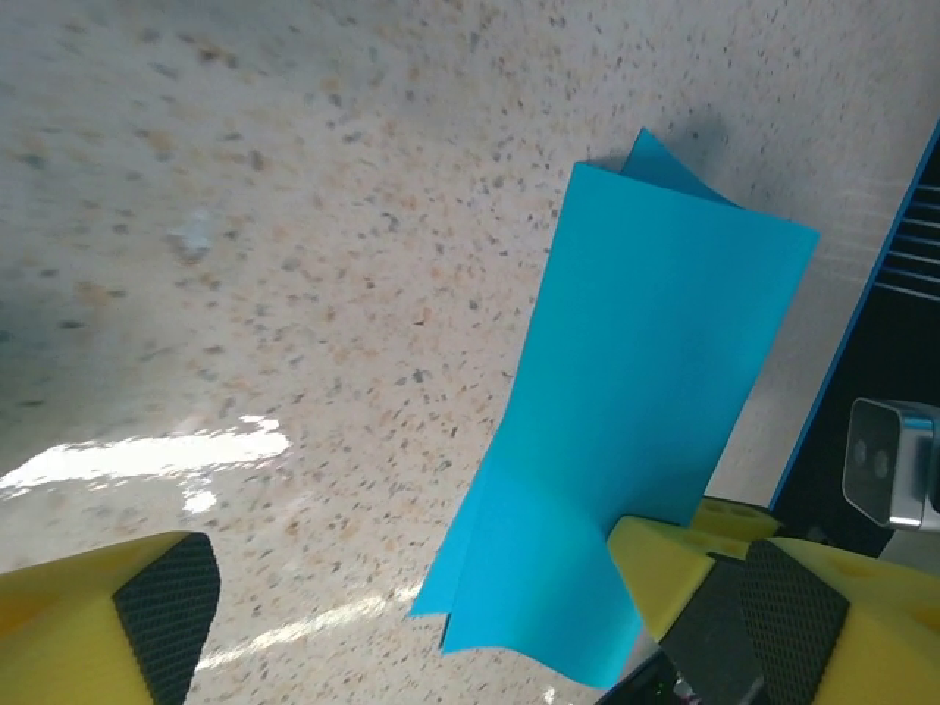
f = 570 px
[INFO] the sheet seen at 646,382 along-axis offset from the fingertips: 11 cm
[INFO] lateral gap from the fingertips to the sheet seen at 646,382: 6 cm to the right
